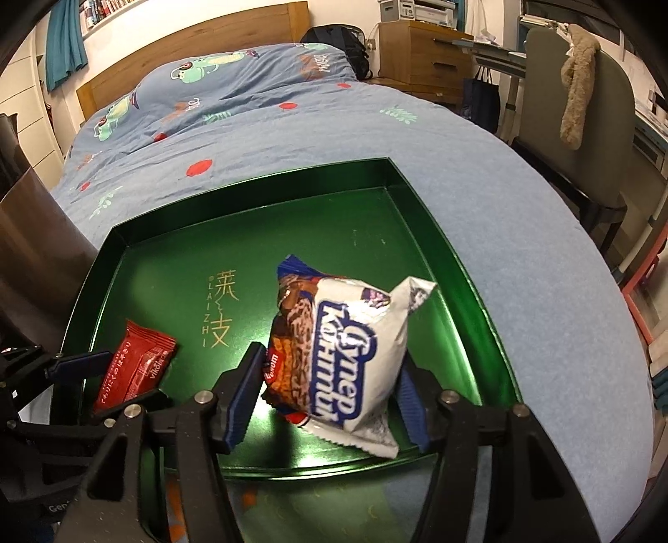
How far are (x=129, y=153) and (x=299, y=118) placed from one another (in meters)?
0.516

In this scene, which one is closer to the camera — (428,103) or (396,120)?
(396,120)

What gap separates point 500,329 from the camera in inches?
5.12

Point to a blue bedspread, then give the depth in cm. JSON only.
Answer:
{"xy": [292, 130], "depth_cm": 35.6}

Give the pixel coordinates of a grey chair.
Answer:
(600, 121)

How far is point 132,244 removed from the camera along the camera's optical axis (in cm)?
22.5

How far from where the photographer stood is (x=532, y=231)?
0.597ft

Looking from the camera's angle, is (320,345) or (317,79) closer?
(320,345)

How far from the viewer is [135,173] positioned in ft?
1.173

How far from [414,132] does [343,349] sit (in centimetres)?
36.1

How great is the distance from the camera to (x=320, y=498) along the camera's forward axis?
0.284 ft

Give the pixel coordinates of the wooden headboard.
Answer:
(196,46)

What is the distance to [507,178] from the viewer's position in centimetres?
23.7

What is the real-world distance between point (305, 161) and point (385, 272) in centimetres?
17.7

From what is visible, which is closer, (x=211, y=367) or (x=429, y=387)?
(x=429, y=387)

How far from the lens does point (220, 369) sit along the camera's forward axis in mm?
138

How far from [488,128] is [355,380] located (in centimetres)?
163.3

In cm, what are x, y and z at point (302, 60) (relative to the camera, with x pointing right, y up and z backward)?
(-9.1, 83.4, -71.0)

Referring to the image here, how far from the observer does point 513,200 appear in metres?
0.210

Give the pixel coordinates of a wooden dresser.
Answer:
(421, 54)

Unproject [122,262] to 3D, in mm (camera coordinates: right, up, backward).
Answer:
(-219, 18, -210)
